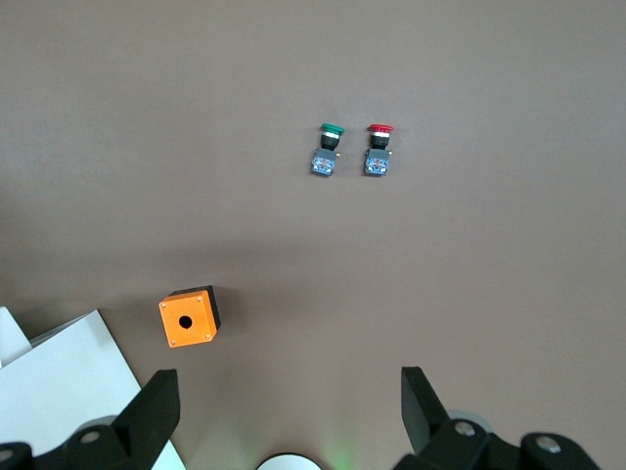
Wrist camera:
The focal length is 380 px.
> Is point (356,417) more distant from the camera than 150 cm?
Nope.
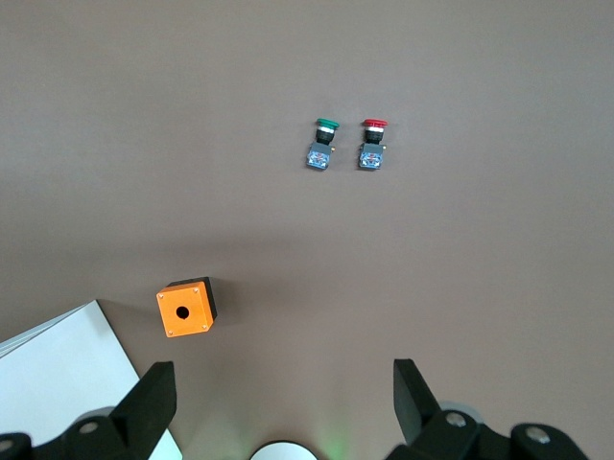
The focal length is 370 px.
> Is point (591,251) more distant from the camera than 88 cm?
Nope.
